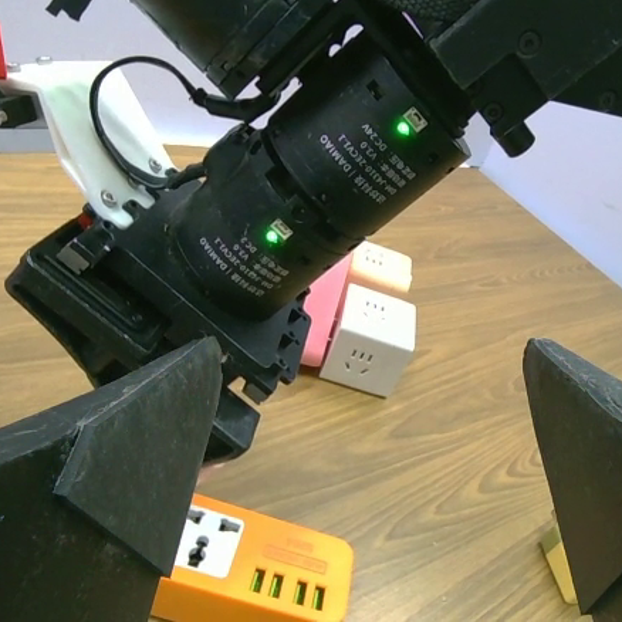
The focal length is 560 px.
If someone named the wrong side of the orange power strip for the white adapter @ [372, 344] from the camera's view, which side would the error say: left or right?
left
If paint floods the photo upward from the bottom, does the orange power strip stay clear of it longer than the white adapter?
no
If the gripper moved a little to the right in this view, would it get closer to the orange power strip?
no
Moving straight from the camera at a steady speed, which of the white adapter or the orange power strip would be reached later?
the white adapter
